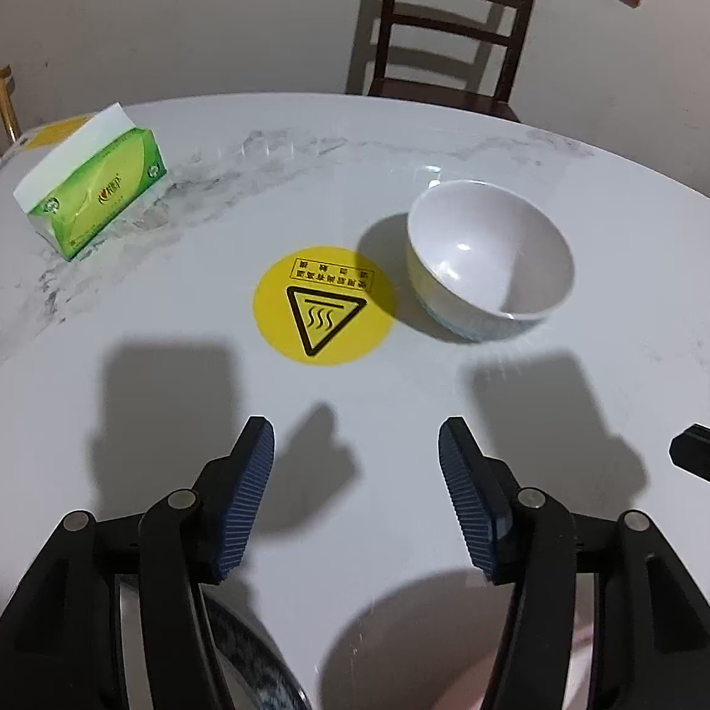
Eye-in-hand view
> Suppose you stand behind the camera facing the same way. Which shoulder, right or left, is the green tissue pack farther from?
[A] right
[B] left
A
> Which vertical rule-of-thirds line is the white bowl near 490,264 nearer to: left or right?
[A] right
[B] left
A
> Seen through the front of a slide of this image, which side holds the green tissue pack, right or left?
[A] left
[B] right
A
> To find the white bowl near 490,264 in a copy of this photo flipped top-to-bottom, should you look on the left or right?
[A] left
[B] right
B
